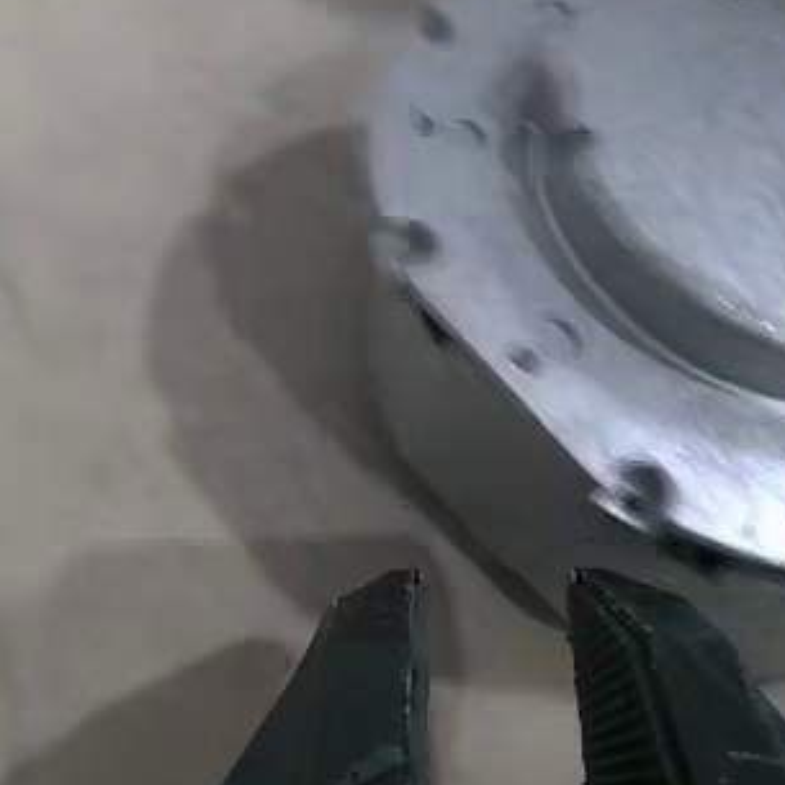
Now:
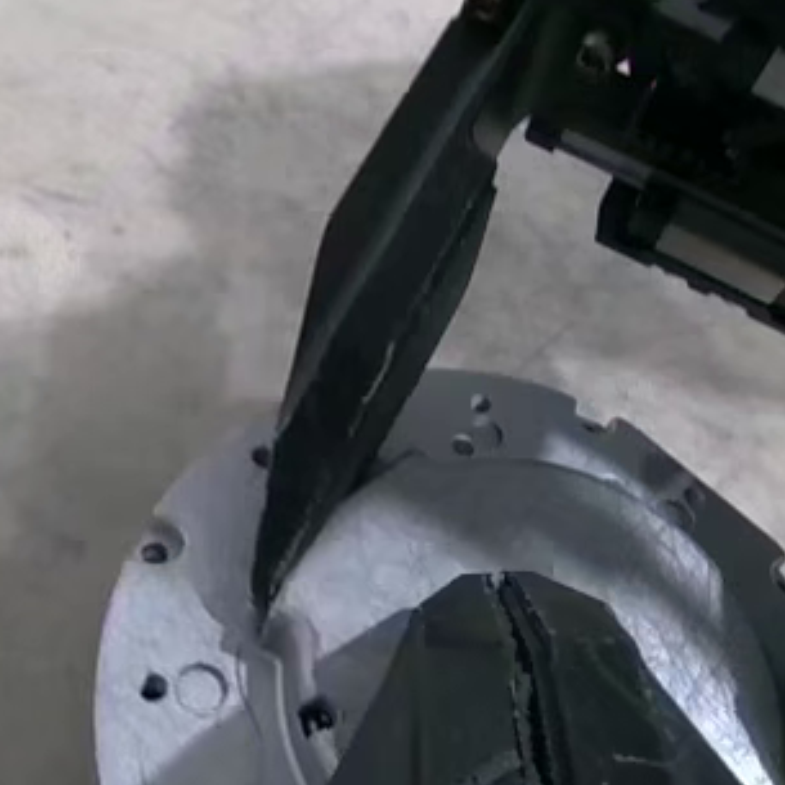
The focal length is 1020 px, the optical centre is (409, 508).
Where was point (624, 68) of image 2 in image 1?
out of view
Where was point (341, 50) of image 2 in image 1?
out of view
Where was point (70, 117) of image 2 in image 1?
out of view
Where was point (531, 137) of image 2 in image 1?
out of view
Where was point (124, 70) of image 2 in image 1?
out of view
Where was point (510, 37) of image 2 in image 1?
out of view
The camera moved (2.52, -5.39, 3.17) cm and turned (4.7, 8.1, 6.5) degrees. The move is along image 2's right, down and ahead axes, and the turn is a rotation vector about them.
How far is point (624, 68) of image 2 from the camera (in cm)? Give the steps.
In image 1: out of view, so can't triangulate
Depth by eye ≈ 12.9 cm
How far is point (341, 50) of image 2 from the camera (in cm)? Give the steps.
In image 1: out of view, so can't triangulate
Depth by eye ≈ 22.1 cm
